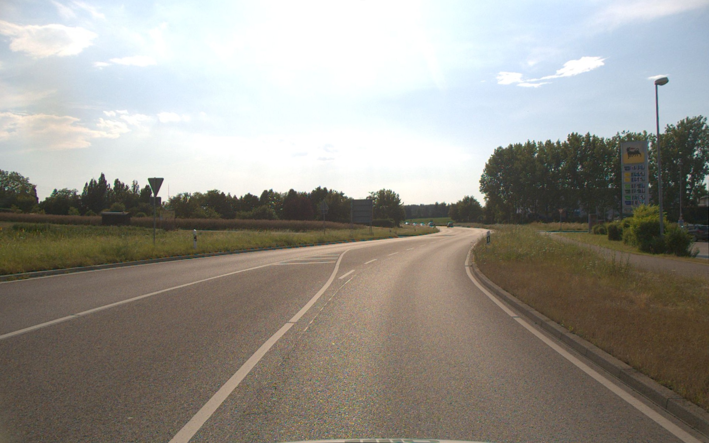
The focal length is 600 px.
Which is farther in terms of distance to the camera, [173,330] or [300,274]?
[300,274]

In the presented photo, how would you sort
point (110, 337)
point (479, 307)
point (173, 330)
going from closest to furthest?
point (110, 337) < point (173, 330) < point (479, 307)

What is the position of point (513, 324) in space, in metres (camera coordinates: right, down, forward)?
(2.35, 1.57, 9.17)

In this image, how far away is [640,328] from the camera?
768 centimetres

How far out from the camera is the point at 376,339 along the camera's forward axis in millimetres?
7879

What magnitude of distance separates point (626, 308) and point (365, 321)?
167 inches

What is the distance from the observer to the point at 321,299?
38.6ft

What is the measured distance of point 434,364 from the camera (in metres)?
6.54

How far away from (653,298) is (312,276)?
8.74 m

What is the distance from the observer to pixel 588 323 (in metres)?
8.08

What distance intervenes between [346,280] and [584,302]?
7.00 m

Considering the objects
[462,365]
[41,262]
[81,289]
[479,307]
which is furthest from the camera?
[41,262]

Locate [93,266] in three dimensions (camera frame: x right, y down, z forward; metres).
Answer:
(-7.92, 1.38, 17.68)

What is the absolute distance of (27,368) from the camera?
5996 millimetres

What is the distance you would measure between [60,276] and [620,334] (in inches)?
545

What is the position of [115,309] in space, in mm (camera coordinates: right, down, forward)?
(-4097, 1460, 9963)

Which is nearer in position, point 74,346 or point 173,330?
point 74,346

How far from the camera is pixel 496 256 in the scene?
2164 centimetres

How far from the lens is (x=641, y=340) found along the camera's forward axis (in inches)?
282

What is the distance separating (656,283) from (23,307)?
41.9ft

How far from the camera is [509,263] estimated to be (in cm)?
1904

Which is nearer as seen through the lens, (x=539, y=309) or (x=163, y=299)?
(x=539, y=309)

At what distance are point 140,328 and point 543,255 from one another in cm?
1610
